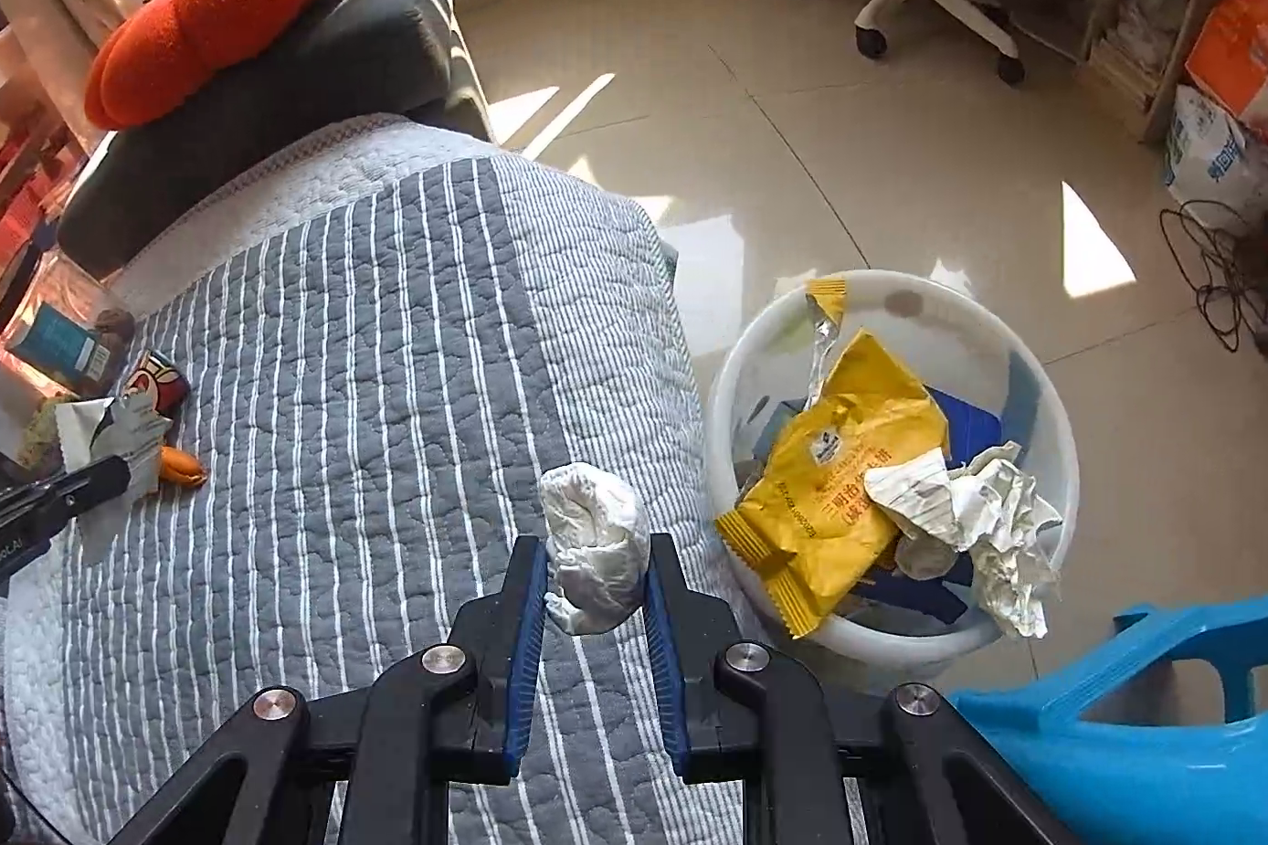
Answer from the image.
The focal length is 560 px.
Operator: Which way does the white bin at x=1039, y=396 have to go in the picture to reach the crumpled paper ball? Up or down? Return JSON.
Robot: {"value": "down"}
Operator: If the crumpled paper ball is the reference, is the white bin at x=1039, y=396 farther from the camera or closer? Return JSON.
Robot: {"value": "farther"}
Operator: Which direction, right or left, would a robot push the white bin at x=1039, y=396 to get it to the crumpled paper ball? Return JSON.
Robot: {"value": "left"}
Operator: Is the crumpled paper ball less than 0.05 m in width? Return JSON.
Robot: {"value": true}
